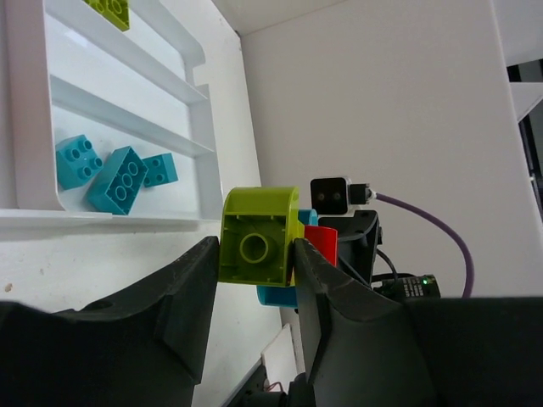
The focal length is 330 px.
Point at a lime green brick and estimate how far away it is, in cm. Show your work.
Position in the image: (260, 225)
Endpoints: (258, 284), (265, 188)
Apparent size = sqrt((265 - 258)**2 + (284 - 188)**2) = 96 px
Physical size ~ 4.2 cm
Distance = focal length * physical size / apparent size = 330 * 4.2 / 96 = 14.4 cm
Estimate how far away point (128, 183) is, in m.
0.308
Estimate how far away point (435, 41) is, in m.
0.710
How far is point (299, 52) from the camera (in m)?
0.795
